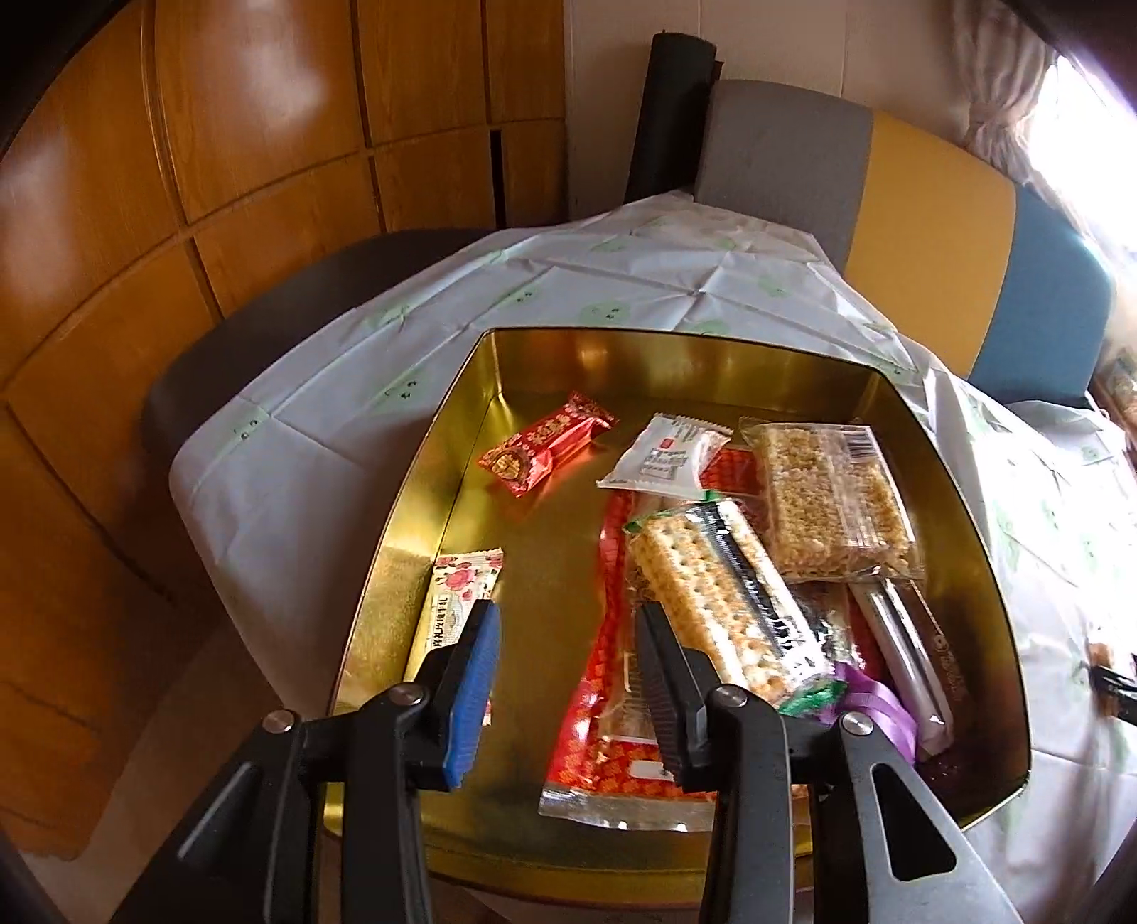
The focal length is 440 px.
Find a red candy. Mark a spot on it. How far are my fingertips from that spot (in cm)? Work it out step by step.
Where the fingertips would meet: pixel (563, 609), depth ≈ 13.1 cm
Red candy: pixel (548, 445), depth ≈ 23.7 cm
Forward = object depth - fingertip depth = 23.7 - 13.1 = 10.6 cm
Right of the fingertips ≈ -0.9 cm
Down from the fingertips ≈ -6.2 cm
Straight-line distance = √(forward² + right² + down²) = √(10.6² + (-0.9)² + (-6.2)²) = 12.3 cm
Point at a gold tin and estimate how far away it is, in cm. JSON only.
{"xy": [427, 470], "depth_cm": 19.7}
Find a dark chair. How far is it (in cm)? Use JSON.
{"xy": [299, 313], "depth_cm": 44.2}
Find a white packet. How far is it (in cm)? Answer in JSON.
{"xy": [665, 455], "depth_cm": 21.7}
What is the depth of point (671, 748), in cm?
7.1
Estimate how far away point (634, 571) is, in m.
0.188
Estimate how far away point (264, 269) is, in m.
0.533
